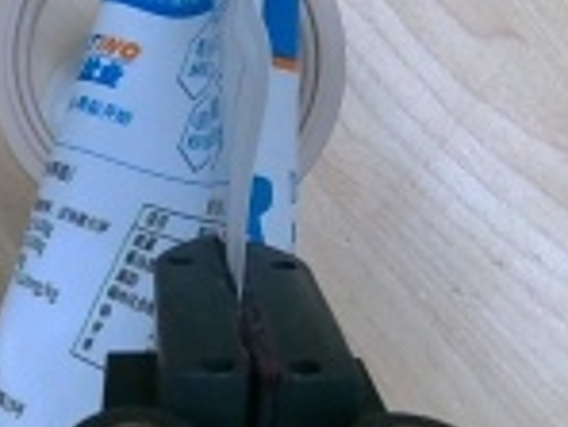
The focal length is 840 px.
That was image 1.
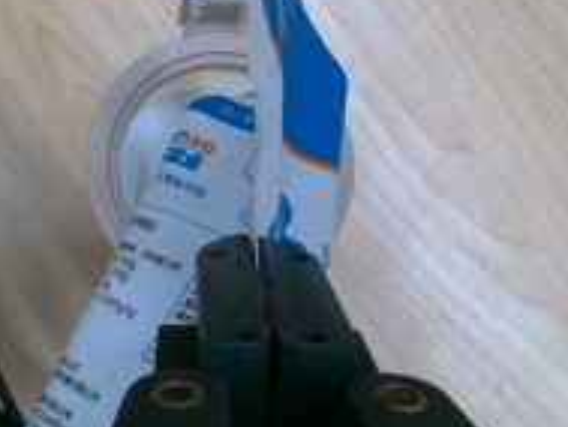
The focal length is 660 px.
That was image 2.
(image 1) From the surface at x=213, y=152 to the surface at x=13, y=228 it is 15 cm.
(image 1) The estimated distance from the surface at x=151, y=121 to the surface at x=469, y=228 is 17 cm.
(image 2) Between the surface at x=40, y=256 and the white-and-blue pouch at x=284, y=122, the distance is 17 cm.
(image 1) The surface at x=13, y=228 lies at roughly 26 cm from the camera.
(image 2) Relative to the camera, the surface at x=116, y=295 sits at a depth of 14 cm.
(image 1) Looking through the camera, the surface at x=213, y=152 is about 13 cm away.
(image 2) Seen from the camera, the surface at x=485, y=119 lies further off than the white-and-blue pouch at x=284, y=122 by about 18 cm.
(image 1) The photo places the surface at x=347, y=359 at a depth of 8 cm.
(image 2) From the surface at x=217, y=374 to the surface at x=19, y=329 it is 21 cm.
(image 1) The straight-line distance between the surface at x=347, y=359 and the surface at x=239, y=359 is 1 cm.
